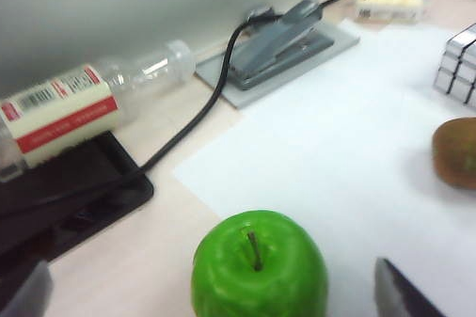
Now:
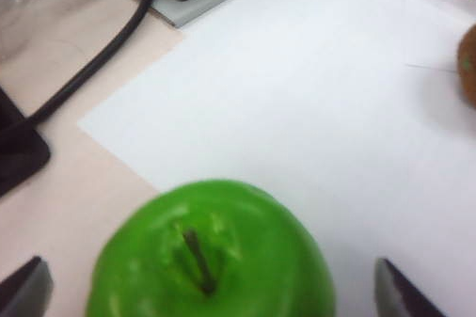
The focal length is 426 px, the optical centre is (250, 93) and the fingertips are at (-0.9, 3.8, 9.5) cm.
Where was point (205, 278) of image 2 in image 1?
[256, 260]
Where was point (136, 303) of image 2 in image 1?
[220, 267]
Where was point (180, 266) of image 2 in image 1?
[243, 252]
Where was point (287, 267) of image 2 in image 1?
[300, 257]
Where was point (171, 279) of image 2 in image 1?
[238, 258]
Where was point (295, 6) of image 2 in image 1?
[323, 98]
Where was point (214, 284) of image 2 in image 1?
[260, 266]
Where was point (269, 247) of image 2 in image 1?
[292, 246]
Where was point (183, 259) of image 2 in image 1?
[245, 248]
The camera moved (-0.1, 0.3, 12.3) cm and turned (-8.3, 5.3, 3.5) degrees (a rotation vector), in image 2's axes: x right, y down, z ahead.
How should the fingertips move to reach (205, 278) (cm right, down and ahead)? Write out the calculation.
In image 1: (256, 260)
Lens distortion: small
Corrected for the turn = (256, 260) rotated by (8.3, -5.3, -3.5) degrees = (225, 193)
Shift in y = 193 − 278 = -85 px
Pixels from centre = 193 − 93 = 100 px
Depth = (focal length × move down − pixels from centre × move ahead) / shift = (426 × 0.3 − 100 × 12.3) / (-85) = (127.8 − 1230) / (-85) = -1102.2 / (-85) = 13.0 cm
Right of the camera = (x − centre x) × depth / focal length = (205 − 250) × 13.0 / 426 = -1.4 cm
Down from the camera = (y − centre y) × depth / focal length = (278 − 93) × 13.0 / 426 = 5.6 cm
Offset = (right, down, depth) − fingertips = (-1.4, 5.6, 13.0) − (-0.9, 3.8, 9.5) = (-0.5, 1.8, 3.5) cm
Between the fingers? no
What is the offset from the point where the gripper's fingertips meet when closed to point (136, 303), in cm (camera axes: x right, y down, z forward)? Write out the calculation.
In image 1: (220, 267)
Lens distortion: small
Corrected for the turn = (220, 267) rotated by (8.3, -5.3, -3.5) degrees = (191, 202)
Shift in y = 202 − 303 = -101 px
Pixels from centre = 202 − 93 = 109 px
Depth = (focal length × move down − pixels from centre × move ahead) / shift = (426 × 0.3 − 109 × 12.3) / (-101) = (127.8 − 1340.7) / (-101) = -1212.9 / (-101) = 12.0 cm
Right of the camera = (x − centre x) × depth / focal length = (136 − 250) × 12.0 / 426 = -3.2 cm
Down from the camera = (y − centre y) × depth / focal length = (303 − 93) × 12.0 / 426 = 5.9 cm
Offset = (right, down, depth) − fingertips = (-3.2, 5.9, 12.0) − (-0.9, 3.8, 9.5) = (-2.3, 2.1, 2.5) cm
Between the fingers? no
